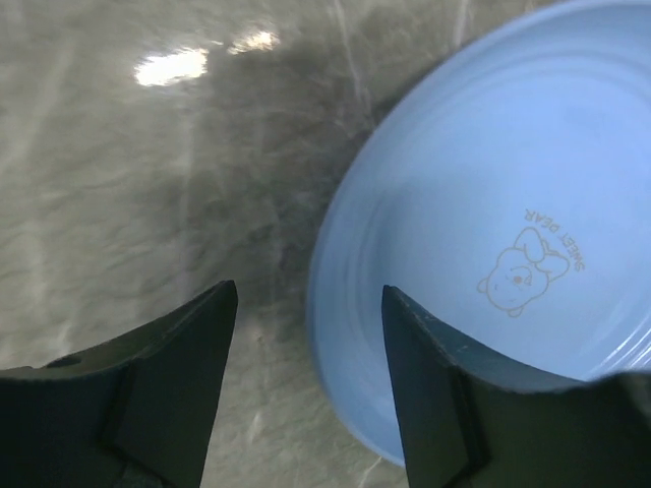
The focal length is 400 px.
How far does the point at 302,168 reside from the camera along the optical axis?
0.147 m

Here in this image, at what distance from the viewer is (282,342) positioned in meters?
0.173

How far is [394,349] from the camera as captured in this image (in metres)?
0.122

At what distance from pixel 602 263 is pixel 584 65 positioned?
9.1 centimetres

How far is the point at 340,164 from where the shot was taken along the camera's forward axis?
149 millimetres

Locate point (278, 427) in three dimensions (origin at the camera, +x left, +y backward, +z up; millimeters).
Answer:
(22, -191, -87)

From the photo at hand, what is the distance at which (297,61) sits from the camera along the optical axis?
0.134 metres

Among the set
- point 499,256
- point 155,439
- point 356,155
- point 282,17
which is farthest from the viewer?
point 499,256

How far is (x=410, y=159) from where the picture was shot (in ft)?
0.479

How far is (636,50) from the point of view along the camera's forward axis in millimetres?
147

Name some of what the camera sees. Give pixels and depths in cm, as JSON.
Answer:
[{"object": "light blue plate", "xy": [488, 235], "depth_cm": 16.9}]

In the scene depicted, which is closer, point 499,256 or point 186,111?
point 186,111

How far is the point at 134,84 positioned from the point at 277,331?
107 millimetres

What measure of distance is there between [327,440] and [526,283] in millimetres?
123

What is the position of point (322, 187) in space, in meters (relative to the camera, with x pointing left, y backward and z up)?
(0.000, -0.151, 0.022)

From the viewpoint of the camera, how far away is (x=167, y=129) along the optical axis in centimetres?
13.5

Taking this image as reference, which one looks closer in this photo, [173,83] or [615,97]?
[173,83]

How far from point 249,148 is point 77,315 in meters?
0.094
